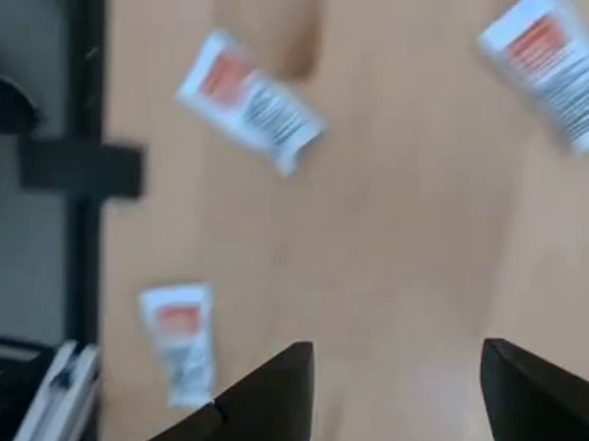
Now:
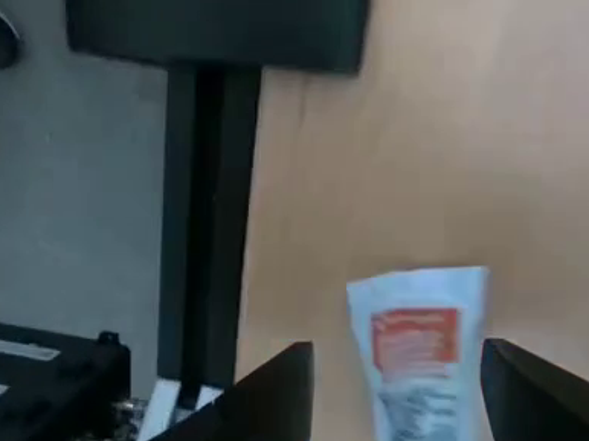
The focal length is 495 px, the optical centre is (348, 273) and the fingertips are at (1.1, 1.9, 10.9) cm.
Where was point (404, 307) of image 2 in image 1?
[172, 304]
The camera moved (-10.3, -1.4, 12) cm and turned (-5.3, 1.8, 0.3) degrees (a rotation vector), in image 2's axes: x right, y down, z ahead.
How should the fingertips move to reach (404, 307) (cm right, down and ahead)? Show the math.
Match in image 1: (172, 304)
Lens distortion: small
Corrected for the turn = (172, 304) rotated by (5.3, -1.8, -0.3) degrees = (155, 259)
Parallax in x = 155 − 404 = -249 px
Pixels from centre = 155 − 348 = -193 px
Depth = (focal length × move right − pixels from centre × move ahead) / parallax = (495 × (-10.3) − (-193) × 12) / (-249) = (-5098.5 − (-2316)) / (-249) = -2782.5 / (-249) = 11.2 cm
Right of the camera = (x − centre x) × depth / focal length = (404 − 348) × 11.2 / 495 = 1.3 cm
Down from the camera = (y − centre y) × depth / focal length = (307 − 273) × 11.2 / 495 = 0.8 cm
From the fingertips = (right, down, depth) − fingertips = (1.3, 0.8, 11.2) − (1.1, 1.9, 10.9) = (0.2, -1.1, 0.3) cm
Between the fingers? maybe
